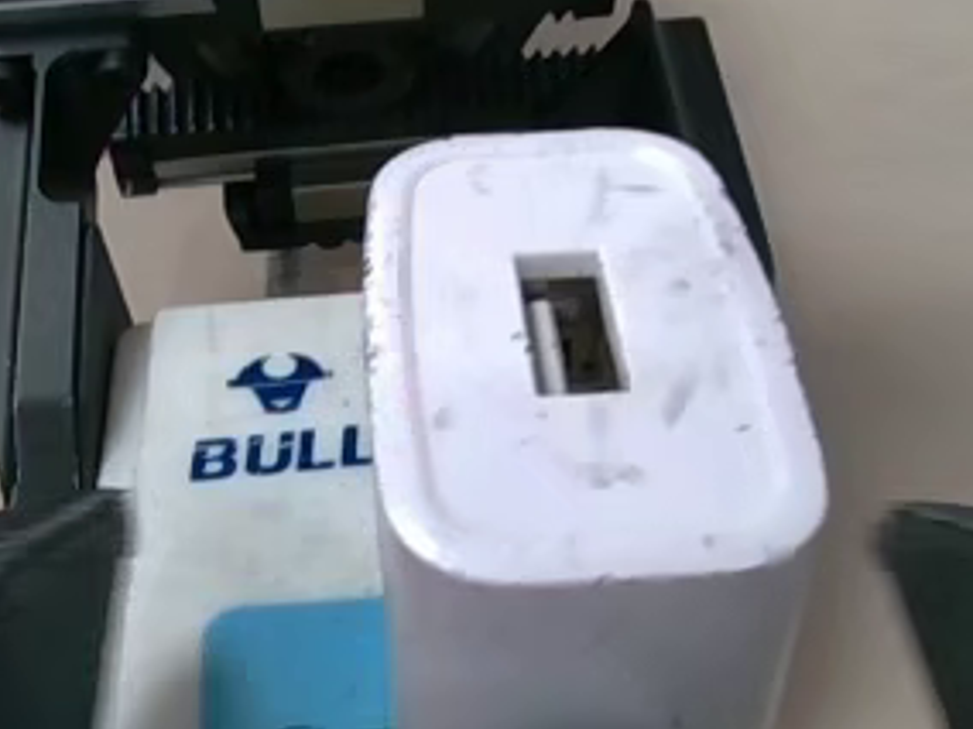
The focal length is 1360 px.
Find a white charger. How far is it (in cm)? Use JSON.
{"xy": [590, 528], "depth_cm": 7.4}
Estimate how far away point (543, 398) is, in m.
0.080
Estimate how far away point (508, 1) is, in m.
0.153
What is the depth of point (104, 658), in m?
0.098
